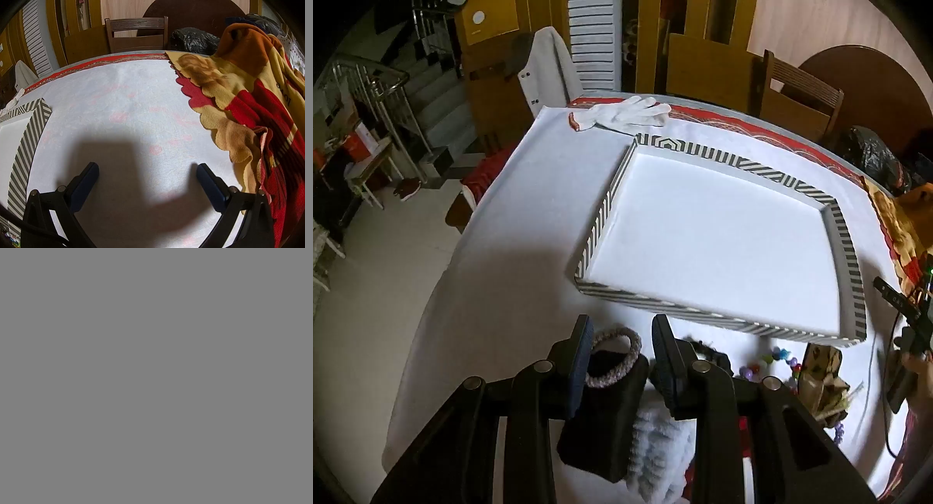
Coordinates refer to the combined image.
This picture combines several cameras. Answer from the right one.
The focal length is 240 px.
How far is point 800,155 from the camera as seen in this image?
372 millimetres

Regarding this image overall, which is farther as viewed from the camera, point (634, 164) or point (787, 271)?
point (634, 164)

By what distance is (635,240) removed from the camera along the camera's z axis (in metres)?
0.249

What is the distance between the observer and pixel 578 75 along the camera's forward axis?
794 millimetres

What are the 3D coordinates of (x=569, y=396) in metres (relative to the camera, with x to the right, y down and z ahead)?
(-0.018, 0.044, 0.067)

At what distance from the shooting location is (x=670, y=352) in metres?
0.085

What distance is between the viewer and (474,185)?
75.2 cm

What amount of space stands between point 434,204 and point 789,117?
2171mm

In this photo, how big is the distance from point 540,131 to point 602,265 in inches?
11.97

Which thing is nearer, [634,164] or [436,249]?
[634,164]

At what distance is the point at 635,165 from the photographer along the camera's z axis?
30.7 centimetres

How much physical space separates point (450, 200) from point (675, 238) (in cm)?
175.0

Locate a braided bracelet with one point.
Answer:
(613, 358)

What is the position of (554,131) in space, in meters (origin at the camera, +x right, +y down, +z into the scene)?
(-0.122, -0.225, 0.363)

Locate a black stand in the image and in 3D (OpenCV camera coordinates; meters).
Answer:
(602, 418), at (-0.015, 0.109, 0.138)

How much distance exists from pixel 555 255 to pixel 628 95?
16.96 inches

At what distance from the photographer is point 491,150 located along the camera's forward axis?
89.0cm

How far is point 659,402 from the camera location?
0.159 metres

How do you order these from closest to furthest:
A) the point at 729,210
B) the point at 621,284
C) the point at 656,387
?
1. the point at 656,387
2. the point at 621,284
3. the point at 729,210
